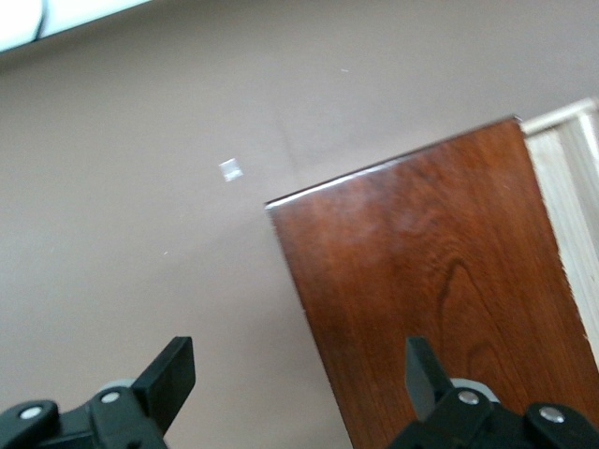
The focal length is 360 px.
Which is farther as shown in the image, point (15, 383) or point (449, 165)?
point (15, 383)

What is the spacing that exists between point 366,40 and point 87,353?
656mm

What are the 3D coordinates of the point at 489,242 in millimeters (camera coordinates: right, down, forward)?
(182, 14, 351)

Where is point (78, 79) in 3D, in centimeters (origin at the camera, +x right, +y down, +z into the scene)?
(-34.7, -23.2, 55.7)

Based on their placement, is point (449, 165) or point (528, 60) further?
point (528, 60)

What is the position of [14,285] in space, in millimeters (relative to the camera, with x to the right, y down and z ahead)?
(-460, 92, 575)

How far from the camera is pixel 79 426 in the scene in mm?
104

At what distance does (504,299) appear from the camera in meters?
0.354

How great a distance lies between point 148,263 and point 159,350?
0.140m

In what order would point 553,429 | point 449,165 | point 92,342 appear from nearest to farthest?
1. point 553,429
2. point 449,165
3. point 92,342

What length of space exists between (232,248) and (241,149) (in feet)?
0.504

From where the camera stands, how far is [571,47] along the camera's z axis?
0.534 metres

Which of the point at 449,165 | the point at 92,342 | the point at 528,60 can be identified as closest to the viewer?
the point at 449,165

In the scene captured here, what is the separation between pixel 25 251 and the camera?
0.571 m

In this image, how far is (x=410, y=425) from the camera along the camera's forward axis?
8.7 cm

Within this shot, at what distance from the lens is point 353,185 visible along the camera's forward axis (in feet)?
1.147

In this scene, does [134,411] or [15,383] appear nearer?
[134,411]

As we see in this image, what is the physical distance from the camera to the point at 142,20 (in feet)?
1.804

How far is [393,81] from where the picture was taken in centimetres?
54.5

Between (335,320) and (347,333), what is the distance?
0.018 meters

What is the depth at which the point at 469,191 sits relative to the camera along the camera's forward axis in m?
0.349

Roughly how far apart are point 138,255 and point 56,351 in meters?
0.207

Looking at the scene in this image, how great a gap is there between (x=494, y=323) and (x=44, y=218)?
0.644 metres
